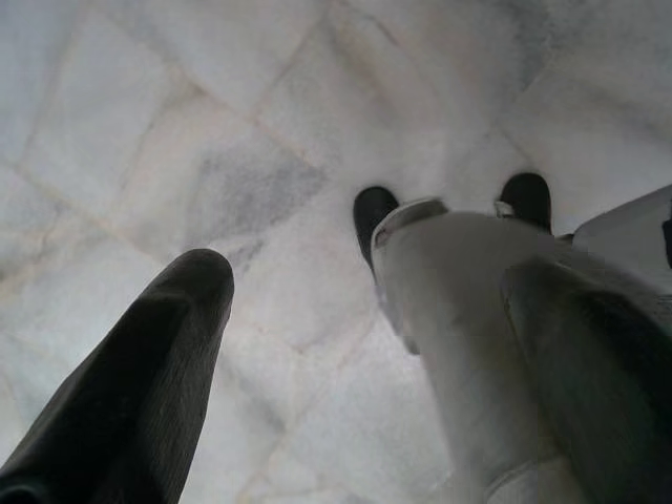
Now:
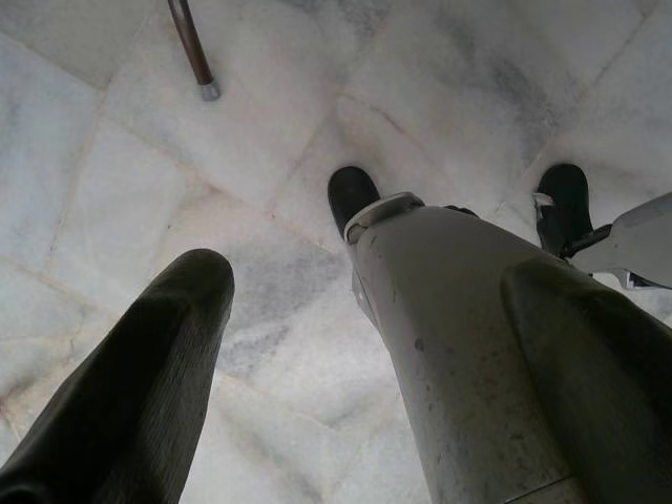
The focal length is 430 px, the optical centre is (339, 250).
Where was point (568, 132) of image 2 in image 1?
[570, 57]
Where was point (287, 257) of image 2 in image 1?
[267, 167]
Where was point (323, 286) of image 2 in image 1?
[303, 201]
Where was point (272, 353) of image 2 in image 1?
[245, 268]
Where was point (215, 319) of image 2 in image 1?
on the gripper
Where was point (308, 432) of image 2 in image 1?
[276, 355]
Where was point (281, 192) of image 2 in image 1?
[267, 98]
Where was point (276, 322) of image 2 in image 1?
[251, 236]
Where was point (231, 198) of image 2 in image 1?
[215, 101]
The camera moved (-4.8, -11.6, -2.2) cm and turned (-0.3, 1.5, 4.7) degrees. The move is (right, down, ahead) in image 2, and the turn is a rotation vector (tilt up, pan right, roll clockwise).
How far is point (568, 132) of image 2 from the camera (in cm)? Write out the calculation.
Same point in image 1: (570, 57)
Lens distortion: small
Without the rotation = (570, 57) rotated by (0.3, -1.5, -4.7) degrees = (540, 39)
Parallax in y = 39 − 132 = -93 px
Pixels from centre = 39 − 250 = -211 px
Depth = (focal length × move down − pixels from centre × move ahead) / parallax = (430 × (-11.6) − (-211) × (-2.2)) / (-93) = (-4988 − 464.2) / (-93) = -5452.2 / (-93) = 58.6 cm
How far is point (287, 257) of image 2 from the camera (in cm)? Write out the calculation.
Same point in image 1: (267, 167)
Lens distortion: small
Without the rotation = (267, 167) rotated by (0.3, -1.5, -4.7) degrees = (249, 171)
Parallax in y = 171 − 257 = -86 px
Pixels from centre = 171 − 250 = -79 px
Depth = (focal length × move down − pixels from centre × move ahead) / parallax = (430 × (-11.6) − (-79) × (-2.2)) / (-86) = (-4988 − 173.8) / (-86) = -5161.8 / (-86) = 60.0 cm
